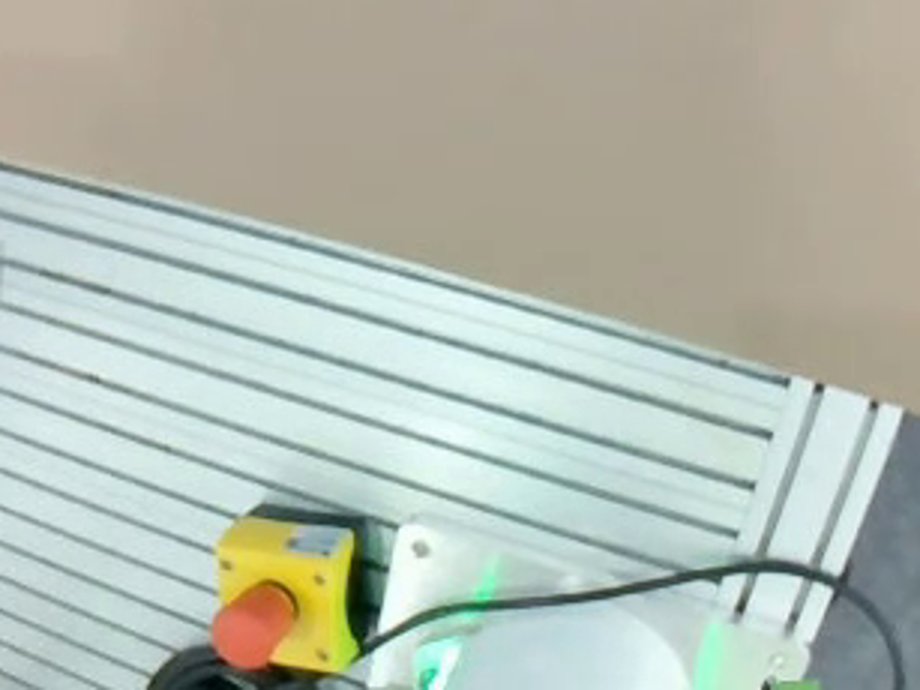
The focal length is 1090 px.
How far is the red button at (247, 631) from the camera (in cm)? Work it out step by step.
Physical size ~ 4.9 cm
Endpoints: (228, 662), (276, 586)
Size in the image = sqrt((276 - 228)**2 + (662 - 586)**2) = 90 px
Depth = focal length * physical size / size in the image = 1090 * 4.9 / 90 = 59.3 cm
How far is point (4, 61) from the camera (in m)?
0.45
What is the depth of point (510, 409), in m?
0.58
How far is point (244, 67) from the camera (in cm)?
41.7
